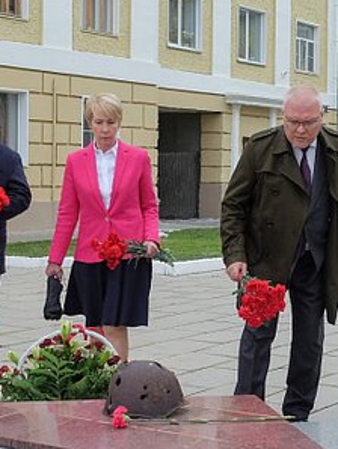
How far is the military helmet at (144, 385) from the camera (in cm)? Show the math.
Opposite edges: (105, 399), (184, 399)
Actual size ~ 33.1 cm
Apparent size = 184 - 105 = 79 px
Focal length ~ 1070 px
Distance = focal length * actual size / apparent size = 1070 * 33.1 / 79 = 448.3 cm
